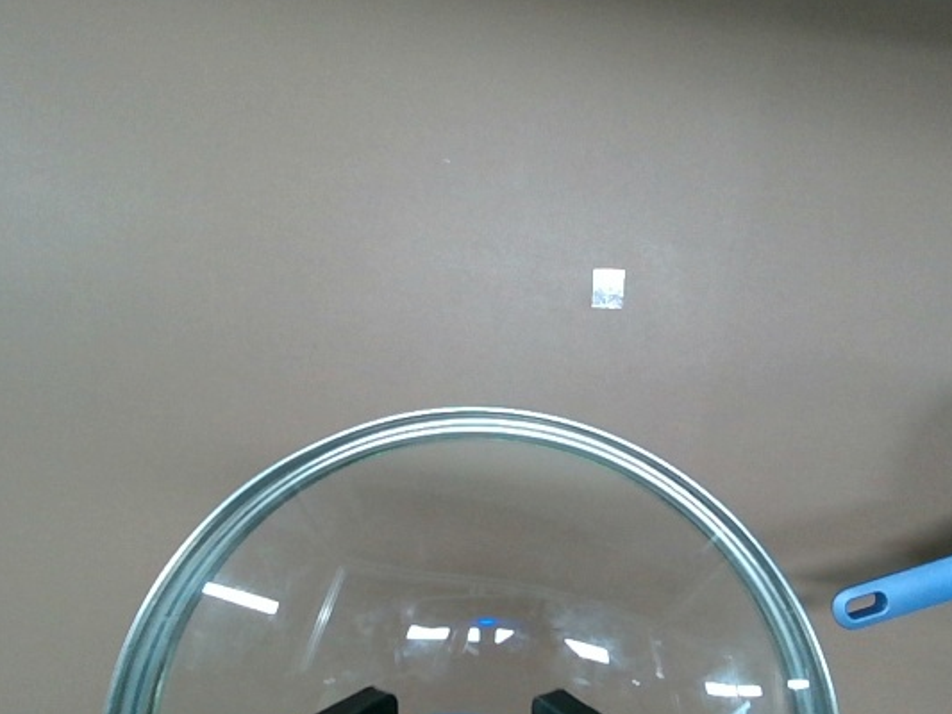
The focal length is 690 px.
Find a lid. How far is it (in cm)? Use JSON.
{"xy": [465, 561], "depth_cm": 48.6}
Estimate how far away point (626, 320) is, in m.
0.541
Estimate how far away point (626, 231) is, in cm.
53.4
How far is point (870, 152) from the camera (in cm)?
52.5
